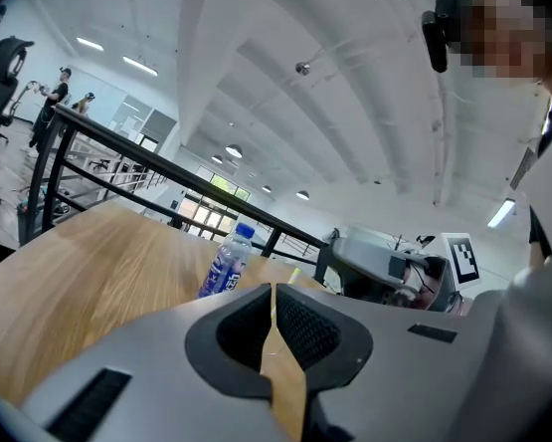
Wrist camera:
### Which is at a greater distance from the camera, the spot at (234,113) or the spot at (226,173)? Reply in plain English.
The farther one is the spot at (226,173).

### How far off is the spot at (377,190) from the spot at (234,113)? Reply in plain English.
It comes to 6.07 meters.

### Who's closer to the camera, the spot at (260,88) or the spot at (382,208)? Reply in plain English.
The nearer one is the spot at (260,88).

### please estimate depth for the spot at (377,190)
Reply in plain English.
Its depth is about 5.26 meters.

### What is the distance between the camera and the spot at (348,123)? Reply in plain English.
Roughly 3.13 meters.

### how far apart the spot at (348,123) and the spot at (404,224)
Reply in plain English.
They're about 4.33 meters apart.

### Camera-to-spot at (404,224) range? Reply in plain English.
4.76 meters from the camera.

